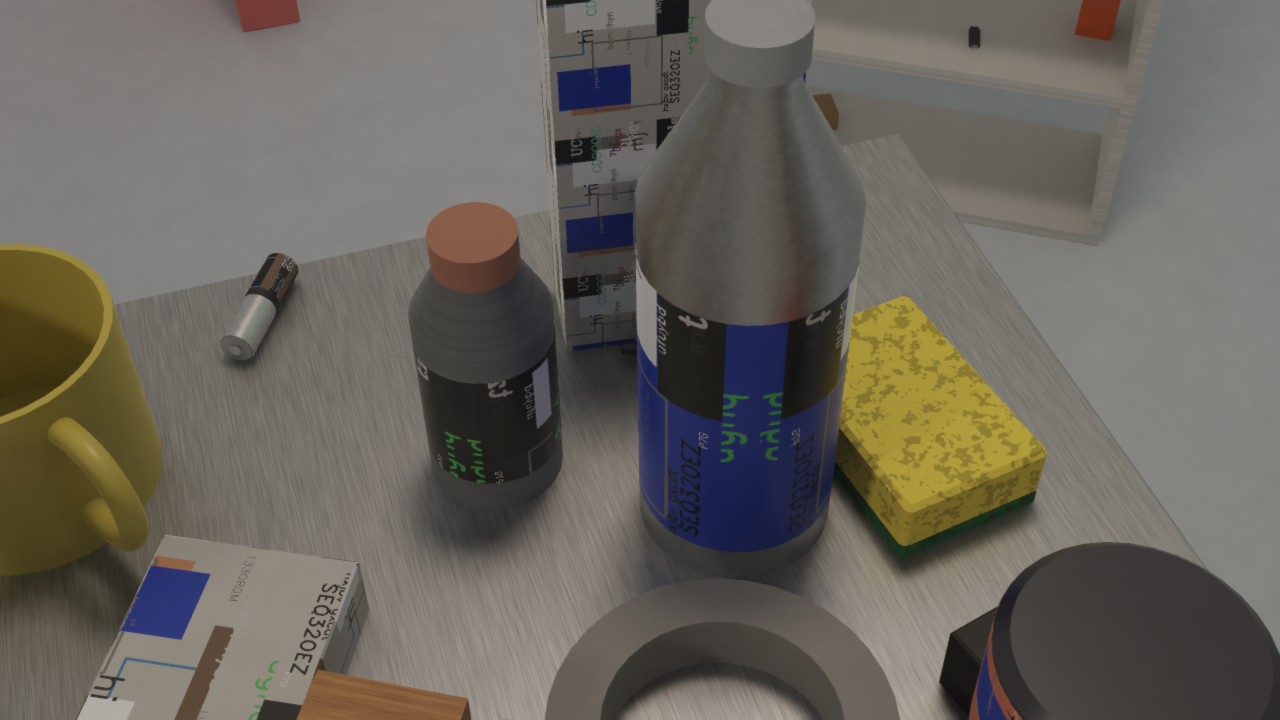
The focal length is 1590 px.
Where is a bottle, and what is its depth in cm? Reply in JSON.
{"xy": [486, 361], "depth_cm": 52.5}
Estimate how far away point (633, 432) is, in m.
0.607
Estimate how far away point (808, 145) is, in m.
0.448
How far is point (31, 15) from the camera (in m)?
2.482
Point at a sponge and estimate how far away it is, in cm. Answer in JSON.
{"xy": [926, 434], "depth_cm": 56.6}
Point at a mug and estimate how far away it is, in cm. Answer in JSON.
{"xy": [69, 418], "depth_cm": 52.7}
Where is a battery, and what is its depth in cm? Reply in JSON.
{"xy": [259, 307], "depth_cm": 63.7}
